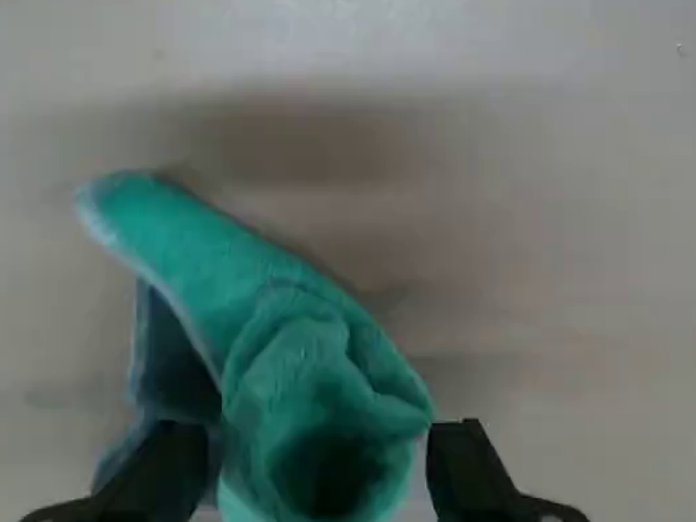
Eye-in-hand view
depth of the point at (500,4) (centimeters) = 15.2
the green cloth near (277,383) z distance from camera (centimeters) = 12.8
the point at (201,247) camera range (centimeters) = 15.3
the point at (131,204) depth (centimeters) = 15.6
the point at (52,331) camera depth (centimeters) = 18.6
